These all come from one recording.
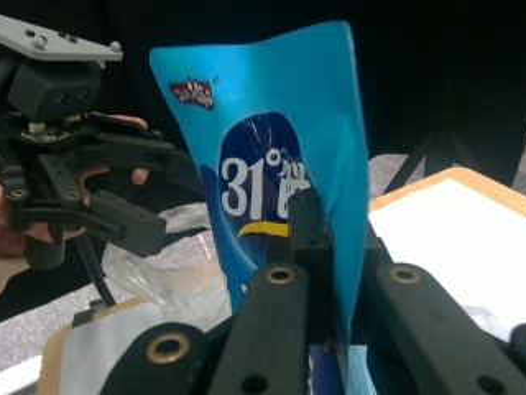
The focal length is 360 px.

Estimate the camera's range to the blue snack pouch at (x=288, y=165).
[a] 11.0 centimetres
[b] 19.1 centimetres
[a] 11.0 centimetres
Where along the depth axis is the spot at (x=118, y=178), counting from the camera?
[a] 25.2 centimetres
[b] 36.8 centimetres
[a] 25.2 centimetres
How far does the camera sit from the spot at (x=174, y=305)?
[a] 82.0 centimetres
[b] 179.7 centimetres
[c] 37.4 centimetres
[c] 37.4 centimetres
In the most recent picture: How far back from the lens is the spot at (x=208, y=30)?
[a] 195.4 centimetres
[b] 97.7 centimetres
[b] 97.7 centimetres
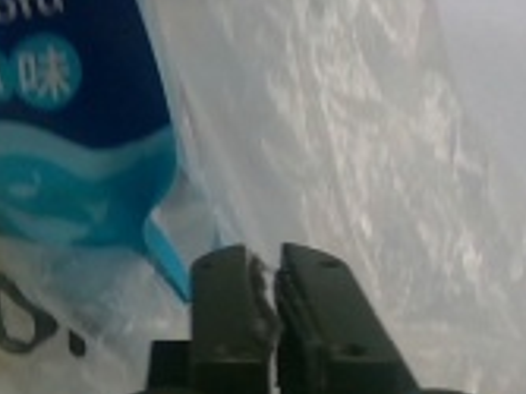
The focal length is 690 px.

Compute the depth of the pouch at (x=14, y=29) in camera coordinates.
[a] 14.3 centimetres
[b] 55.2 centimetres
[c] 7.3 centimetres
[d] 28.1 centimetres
[a] 14.3 centimetres
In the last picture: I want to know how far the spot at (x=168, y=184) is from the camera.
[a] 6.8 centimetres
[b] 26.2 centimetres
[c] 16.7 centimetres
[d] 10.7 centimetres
[c] 16.7 centimetres
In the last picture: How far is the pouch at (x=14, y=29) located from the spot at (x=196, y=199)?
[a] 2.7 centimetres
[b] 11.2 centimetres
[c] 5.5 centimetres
[c] 5.5 centimetres
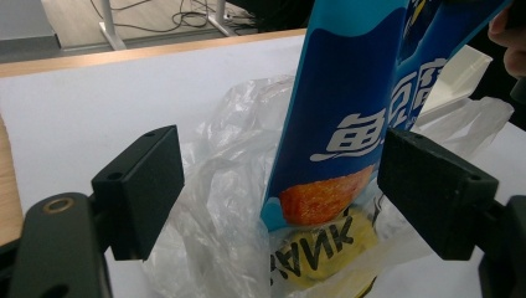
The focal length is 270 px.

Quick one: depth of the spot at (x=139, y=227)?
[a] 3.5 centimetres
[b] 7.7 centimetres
[b] 7.7 centimetres
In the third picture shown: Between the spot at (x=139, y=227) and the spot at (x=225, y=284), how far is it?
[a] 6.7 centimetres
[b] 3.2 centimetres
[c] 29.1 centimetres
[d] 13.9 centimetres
[d] 13.9 centimetres
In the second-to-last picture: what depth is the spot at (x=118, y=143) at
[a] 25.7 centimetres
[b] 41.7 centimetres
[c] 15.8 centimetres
[c] 15.8 centimetres
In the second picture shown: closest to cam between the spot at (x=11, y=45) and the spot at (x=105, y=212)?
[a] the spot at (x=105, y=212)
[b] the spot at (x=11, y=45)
[b] the spot at (x=11, y=45)
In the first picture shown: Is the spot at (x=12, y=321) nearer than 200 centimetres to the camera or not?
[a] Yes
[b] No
[a] Yes
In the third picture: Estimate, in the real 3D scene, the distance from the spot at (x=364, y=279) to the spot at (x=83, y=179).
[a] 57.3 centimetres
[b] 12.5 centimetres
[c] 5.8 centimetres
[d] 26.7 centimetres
[d] 26.7 centimetres
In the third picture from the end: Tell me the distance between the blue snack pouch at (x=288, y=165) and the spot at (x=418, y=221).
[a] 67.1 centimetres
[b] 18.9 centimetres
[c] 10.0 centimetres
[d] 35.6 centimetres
[d] 35.6 centimetres
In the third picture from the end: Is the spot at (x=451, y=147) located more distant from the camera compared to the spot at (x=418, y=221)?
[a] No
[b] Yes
[b] Yes
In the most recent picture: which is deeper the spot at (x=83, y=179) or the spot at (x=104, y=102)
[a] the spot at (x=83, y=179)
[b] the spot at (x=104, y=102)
[b] the spot at (x=104, y=102)
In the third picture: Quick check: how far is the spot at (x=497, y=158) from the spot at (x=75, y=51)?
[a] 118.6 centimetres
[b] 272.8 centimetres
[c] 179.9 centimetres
[c] 179.9 centimetres
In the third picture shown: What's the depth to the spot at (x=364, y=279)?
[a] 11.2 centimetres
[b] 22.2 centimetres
[b] 22.2 centimetres
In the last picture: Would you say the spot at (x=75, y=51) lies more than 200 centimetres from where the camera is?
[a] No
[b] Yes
[a] No
